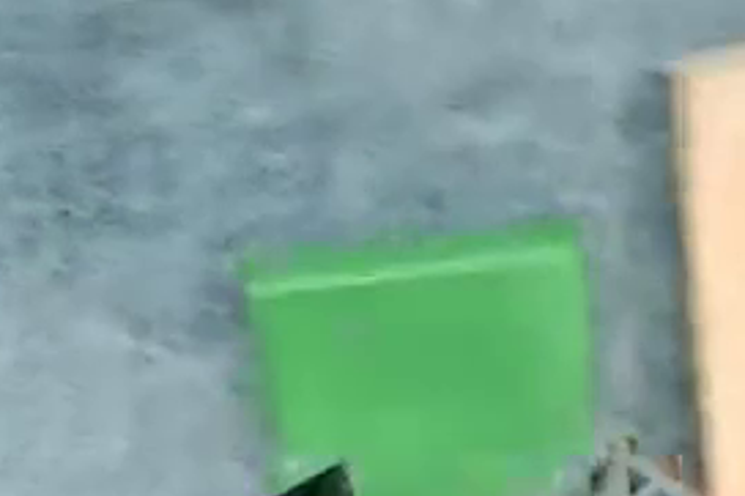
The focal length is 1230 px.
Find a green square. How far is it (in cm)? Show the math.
Location: (420, 368)
Edge pixels: (261, 402), (596, 369)
Span in pixels = sqrt((596 - 261)^2 + (402 - 369)^2) = 337 px
Actual span ≈ 3.7 cm
Distance = focal length * actual span / span in pixels = 1230 * 3.7 / 337 = 13.5 cm
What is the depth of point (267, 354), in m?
0.14
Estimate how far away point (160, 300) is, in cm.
13.9
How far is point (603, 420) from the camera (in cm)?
14.6
